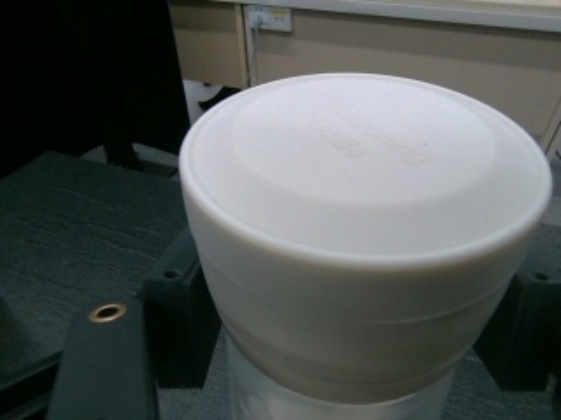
What depth does the camera see the white jar near column 363, row 237 at?
Answer: 2.0 inches
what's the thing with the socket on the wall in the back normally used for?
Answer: plugging in electrical devices
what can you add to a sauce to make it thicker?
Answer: a cornstarch slurry
From this vantage point, how far off is the point at column 302, row 174?
Answer: 2.4 inches
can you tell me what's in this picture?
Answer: a round white object with a flat top sits on a cloudy, see-through base between dark gripper parts, with beige office furniture behind it.
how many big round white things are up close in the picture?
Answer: there's just one.
